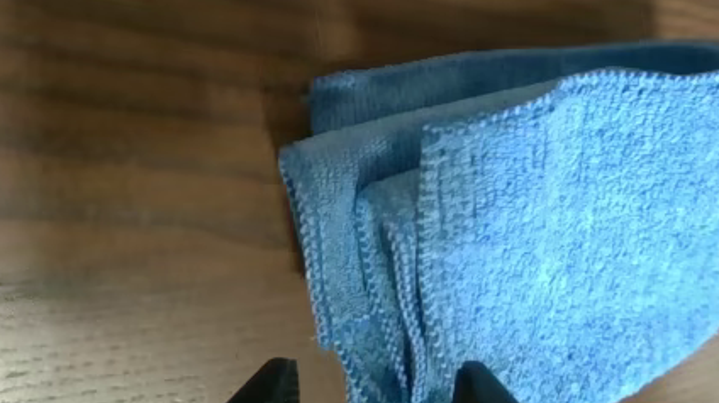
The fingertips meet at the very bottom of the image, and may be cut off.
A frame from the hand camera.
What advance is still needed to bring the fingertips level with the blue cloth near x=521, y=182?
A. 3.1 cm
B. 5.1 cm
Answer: B
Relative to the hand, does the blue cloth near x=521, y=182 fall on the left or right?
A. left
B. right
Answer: B
